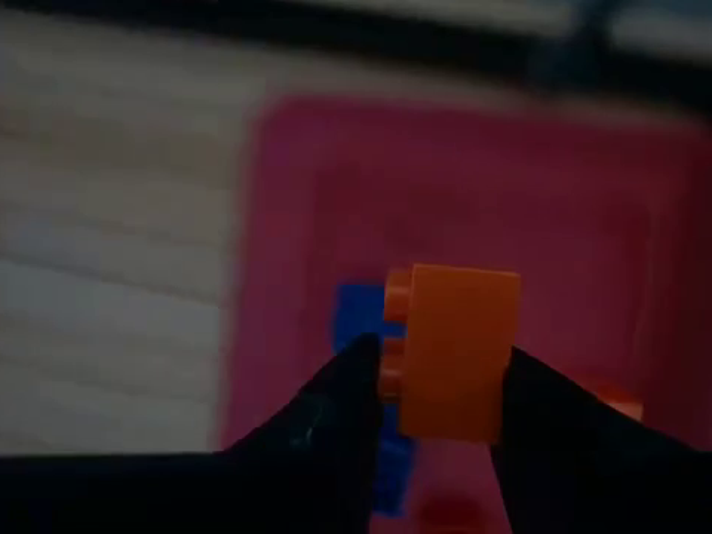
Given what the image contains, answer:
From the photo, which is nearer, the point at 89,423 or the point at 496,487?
the point at 496,487

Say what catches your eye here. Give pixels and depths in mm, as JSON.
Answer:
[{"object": "small orange studded brick", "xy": [451, 353], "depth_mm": 85}]

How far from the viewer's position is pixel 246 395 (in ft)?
0.84

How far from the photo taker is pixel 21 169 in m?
0.27

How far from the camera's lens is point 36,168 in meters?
0.27

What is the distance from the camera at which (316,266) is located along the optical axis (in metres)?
0.25

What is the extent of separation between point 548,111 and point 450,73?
5.1 centimetres

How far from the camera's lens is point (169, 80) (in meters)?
0.26

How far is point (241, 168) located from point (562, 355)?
0.615ft

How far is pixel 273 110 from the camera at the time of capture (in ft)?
0.82

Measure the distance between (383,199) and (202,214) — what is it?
0.10 meters

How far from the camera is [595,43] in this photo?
0.22m

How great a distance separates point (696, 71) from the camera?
0.22 m

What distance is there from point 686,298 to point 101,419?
0.30 m

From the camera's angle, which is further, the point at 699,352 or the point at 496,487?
the point at 496,487

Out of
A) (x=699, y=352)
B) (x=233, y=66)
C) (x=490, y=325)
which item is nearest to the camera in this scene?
(x=490, y=325)

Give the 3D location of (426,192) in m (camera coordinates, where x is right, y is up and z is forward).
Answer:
(0.035, 0.037, 0.239)

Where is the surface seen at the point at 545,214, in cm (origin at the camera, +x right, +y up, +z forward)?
(9.3, 2.6, 23.1)
